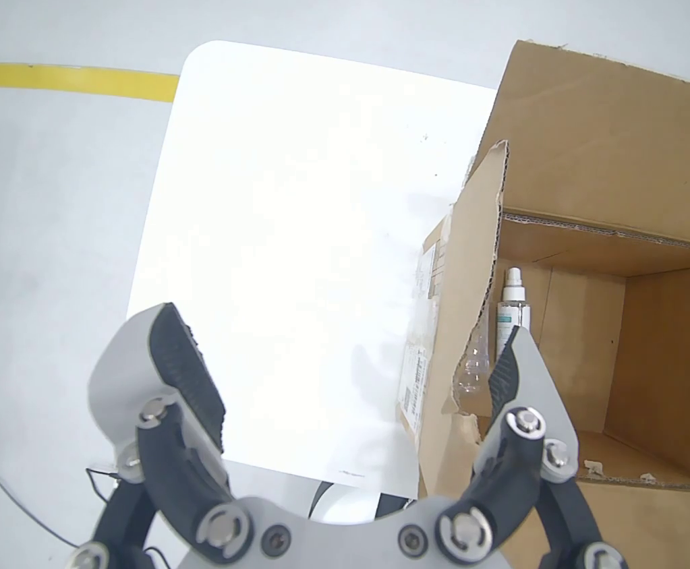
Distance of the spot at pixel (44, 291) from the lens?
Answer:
Its depth is about 109.6 cm.
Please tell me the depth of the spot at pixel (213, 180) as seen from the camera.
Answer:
I'd say 46.8 cm.
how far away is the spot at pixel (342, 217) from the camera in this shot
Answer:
Close to 45.9 cm.
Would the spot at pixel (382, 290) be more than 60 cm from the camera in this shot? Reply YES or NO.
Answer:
NO
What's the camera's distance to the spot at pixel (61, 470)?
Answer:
Depth: 102.1 cm.
